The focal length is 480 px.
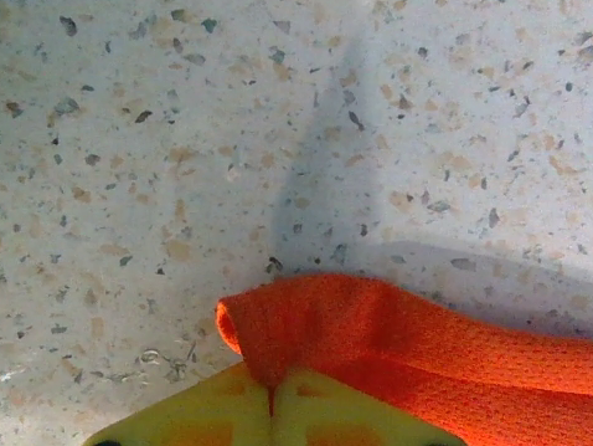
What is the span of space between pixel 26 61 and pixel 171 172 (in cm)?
3.4

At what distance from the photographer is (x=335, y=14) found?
91 millimetres

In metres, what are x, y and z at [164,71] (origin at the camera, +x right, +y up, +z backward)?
(-0.025, 0.028, -0.088)

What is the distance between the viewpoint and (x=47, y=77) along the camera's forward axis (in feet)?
0.283

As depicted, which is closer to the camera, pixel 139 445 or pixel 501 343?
pixel 139 445

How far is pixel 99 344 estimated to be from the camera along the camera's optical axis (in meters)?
0.092

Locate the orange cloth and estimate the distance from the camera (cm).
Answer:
(463,352), 9.5 cm

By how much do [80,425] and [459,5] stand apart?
110 millimetres

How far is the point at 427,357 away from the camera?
0.096 m

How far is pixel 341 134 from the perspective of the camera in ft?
0.304

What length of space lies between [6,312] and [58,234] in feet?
0.060

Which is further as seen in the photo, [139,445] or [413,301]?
[413,301]

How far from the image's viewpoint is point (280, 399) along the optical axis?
0.076 meters

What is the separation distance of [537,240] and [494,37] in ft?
0.132

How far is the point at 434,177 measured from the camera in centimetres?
9.5

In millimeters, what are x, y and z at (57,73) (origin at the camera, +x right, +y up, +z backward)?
(-45, 28, -86)

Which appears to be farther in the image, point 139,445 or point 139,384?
point 139,384

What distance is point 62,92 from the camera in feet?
0.285
